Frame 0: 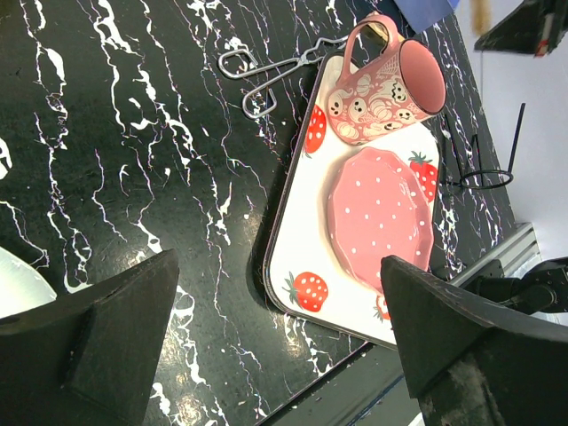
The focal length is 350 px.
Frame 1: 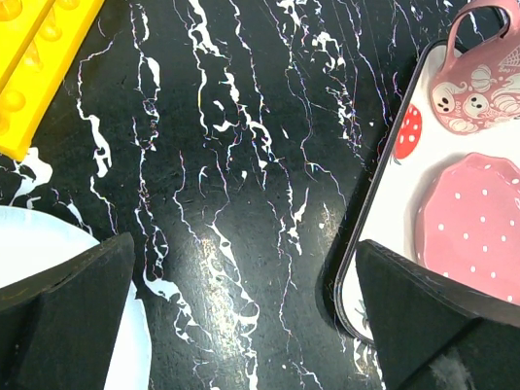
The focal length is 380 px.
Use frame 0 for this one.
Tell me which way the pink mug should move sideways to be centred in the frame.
left

